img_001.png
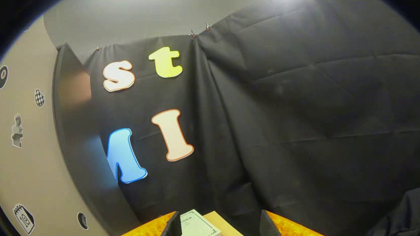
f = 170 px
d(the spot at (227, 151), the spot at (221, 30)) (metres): 0.869
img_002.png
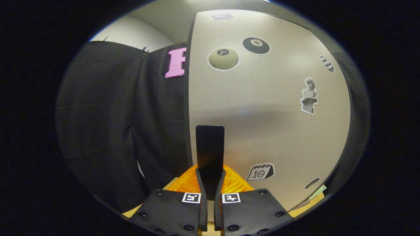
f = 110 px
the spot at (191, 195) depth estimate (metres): 0.063
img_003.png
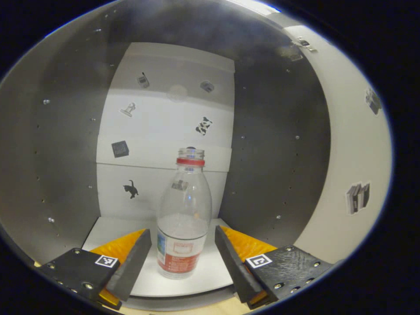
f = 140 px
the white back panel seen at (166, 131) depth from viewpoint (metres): 0.335
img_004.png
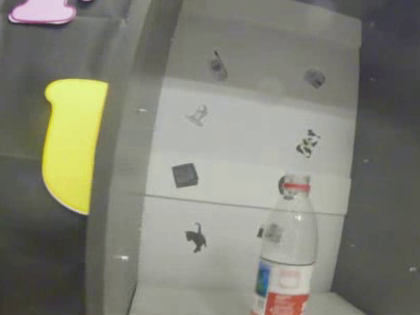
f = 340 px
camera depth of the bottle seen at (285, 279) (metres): 0.324
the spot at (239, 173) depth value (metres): 0.568
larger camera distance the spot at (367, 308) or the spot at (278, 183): spot at (278, 183)
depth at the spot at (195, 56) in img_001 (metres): 1.061
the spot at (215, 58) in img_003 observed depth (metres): 0.378
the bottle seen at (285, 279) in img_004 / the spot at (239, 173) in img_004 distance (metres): 0.271
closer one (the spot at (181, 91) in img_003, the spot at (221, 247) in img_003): spot at (221, 247) in img_003
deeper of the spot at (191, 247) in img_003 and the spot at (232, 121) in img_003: spot at (232, 121) in img_003
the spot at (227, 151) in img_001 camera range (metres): 0.892
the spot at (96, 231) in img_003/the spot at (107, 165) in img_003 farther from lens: spot at (107, 165) in img_003
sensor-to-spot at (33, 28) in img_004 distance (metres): 0.703
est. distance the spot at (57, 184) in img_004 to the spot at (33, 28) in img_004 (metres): 0.462
